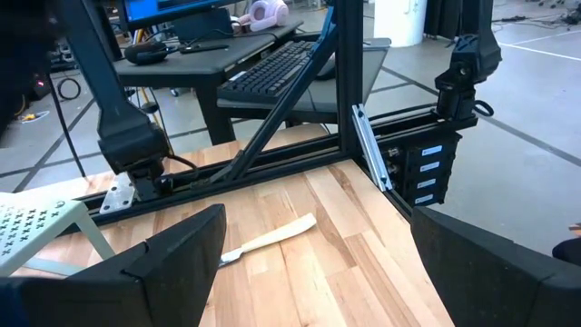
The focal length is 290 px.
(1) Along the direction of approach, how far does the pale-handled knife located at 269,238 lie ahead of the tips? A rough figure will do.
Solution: The pale-handled knife located at 269,238: 25 cm.
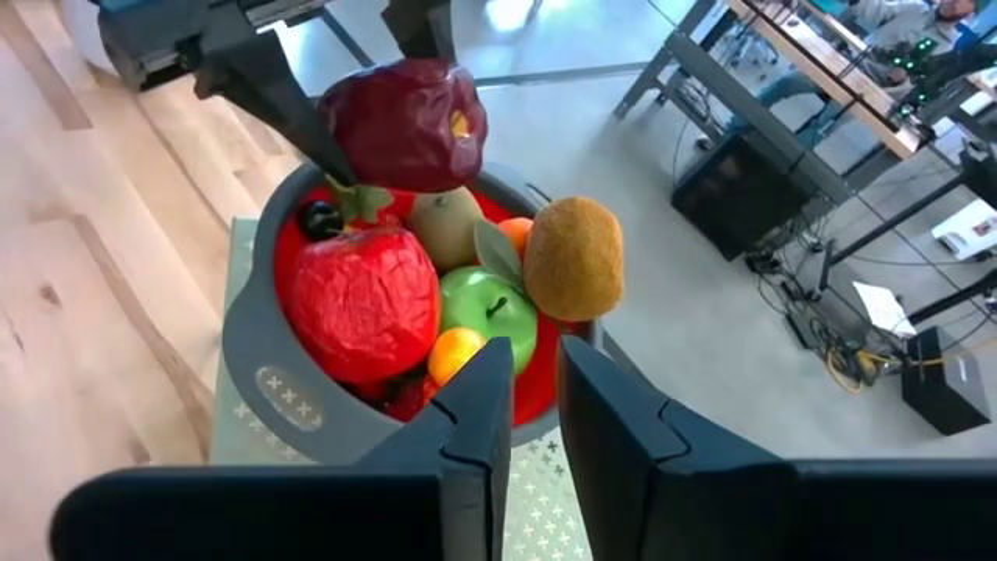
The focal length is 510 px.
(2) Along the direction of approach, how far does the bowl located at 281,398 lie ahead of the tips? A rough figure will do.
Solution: The bowl located at 281,398: 8 cm.
